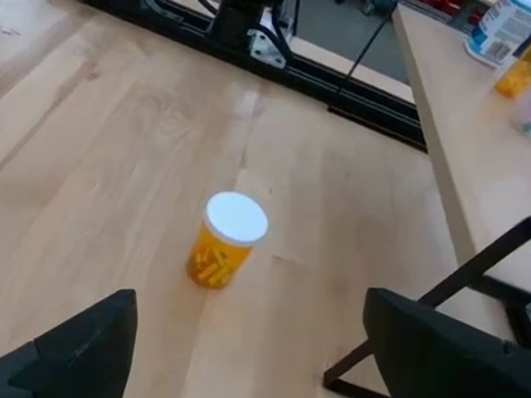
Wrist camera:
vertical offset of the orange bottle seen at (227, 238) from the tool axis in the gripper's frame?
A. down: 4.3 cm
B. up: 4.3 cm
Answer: A.
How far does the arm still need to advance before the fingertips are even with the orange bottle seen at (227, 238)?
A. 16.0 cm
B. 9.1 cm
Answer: A.
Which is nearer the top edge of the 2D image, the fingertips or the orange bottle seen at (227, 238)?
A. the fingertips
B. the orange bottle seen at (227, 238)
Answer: B.
